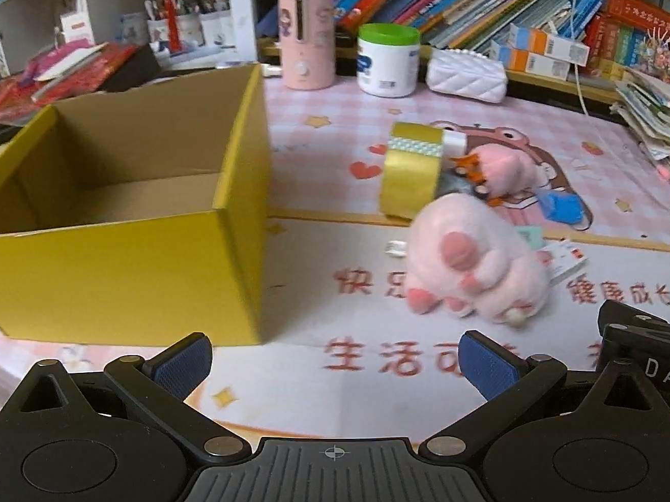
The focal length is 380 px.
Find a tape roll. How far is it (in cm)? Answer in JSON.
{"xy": [412, 161], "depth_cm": 28.8}
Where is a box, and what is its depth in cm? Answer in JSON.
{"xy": [116, 224], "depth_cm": 16.4}
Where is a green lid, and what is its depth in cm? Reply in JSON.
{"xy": [376, 33], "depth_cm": 48.3}
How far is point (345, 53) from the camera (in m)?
0.60
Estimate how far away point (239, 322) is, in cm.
22.9
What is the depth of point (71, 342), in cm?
23.8
